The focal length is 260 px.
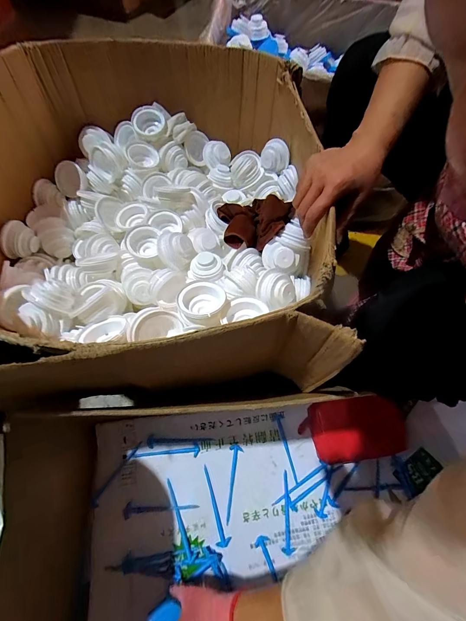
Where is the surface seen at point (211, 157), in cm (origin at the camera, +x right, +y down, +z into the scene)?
(-5.1, -37.3, 64.5)

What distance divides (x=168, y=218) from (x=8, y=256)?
31.3 cm

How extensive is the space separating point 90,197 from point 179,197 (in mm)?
187

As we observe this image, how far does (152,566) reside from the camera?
18.38 inches

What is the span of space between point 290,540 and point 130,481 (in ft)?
1.06

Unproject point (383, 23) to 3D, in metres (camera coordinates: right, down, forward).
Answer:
(0.474, -0.905, 0.833)

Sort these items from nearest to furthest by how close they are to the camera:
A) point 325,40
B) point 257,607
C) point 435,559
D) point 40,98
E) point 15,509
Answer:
point 435,559 → point 257,607 → point 15,509 → point 40,98 → point 325,40

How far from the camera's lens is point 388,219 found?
81.2 cm

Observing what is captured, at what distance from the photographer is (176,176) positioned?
0.61 metres

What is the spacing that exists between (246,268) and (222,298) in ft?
0.34

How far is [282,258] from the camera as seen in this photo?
47.1 centimetres

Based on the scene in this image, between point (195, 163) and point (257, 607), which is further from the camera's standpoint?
point (195, 163)

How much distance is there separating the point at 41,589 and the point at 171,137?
90.4cm

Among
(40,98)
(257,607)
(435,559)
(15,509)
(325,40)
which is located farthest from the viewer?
(325,40)

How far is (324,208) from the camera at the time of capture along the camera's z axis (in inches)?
12.81

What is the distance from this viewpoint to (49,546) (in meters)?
0.47

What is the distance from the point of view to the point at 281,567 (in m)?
0.47

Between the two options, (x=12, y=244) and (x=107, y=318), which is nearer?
(x=107, y=318)

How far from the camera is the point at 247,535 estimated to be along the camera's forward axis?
49.4 centimetres

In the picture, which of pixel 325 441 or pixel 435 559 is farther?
pixel 325 441

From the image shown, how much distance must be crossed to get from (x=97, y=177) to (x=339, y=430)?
76.5 centimetres

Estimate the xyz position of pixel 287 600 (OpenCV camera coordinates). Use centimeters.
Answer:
(6.0, 32.1, 29.2)

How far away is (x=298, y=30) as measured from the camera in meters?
0.85
